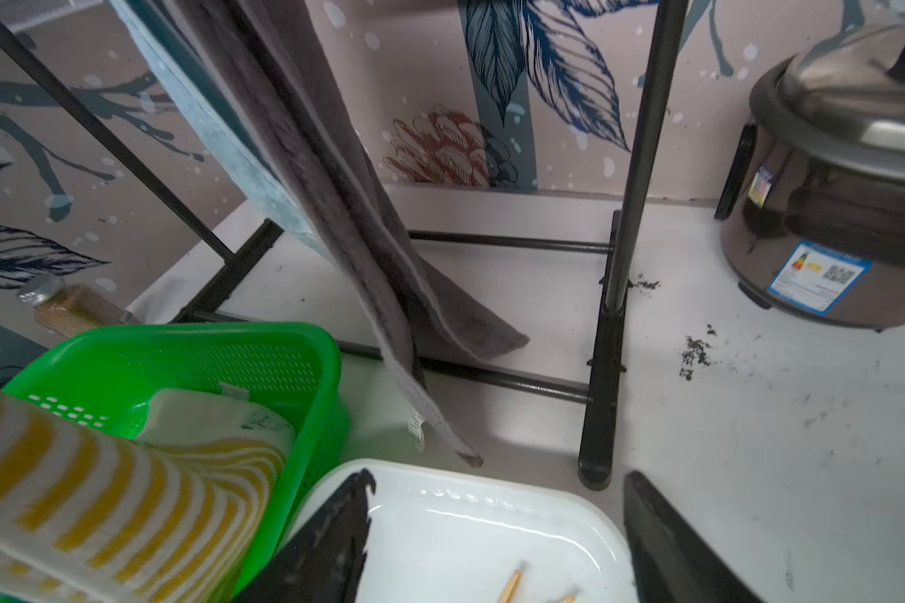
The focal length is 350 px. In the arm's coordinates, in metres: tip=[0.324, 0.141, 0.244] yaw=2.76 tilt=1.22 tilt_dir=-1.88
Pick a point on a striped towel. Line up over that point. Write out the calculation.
Striped towel: at (129, 521)
Spot straight below the gripper: (552, 584)
Error right in the image ≈ -0.190 m
Error up in the image ≈ 0.008 m
Image right, in the arm's axes = (cos(yaw), sin(yaw)) = (cos(2.76), sin(2.76)) = (-0.928, 0.372)
Image up, in the arm's axes = (-sin(yaw), cos(yaw)) = (-0.372, -0.928)
Move = error right × image right + error up × image up = -0.190 × (-0.928, 0.372) + 0.008 × (-0.372, -0.928) = (0.173, -0.078) m
New position = tip + move = (0.324, 0.141) + (0.173, -0.078) = (0.497, 0.063) m
Distance to move = √(0.173² + (-0.078)²) = 0.190 m
Lined up before the move (within 0.02 m)? 0.190 ≥ 0.02, so no
